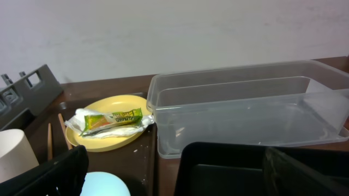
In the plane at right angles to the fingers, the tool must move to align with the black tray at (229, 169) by 87 millimeters right and 144 millimeters down.
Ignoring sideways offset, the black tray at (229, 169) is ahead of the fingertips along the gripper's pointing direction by 131 millimeters.
